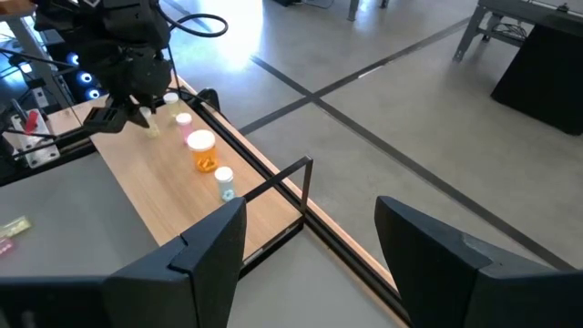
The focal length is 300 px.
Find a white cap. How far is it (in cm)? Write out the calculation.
Location: (201, 138)
Endpoints: (187, 140), (214, 140)
Span in pixels = 214 − 187 = 27 px
Physical span ≈ 4.4 cm
Depth = focal length × physical span / span in pixels = 300 × 4.4 / 27 = 48.9 cm
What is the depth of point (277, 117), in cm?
200.4
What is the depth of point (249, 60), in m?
2.497
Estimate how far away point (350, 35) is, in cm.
287.9
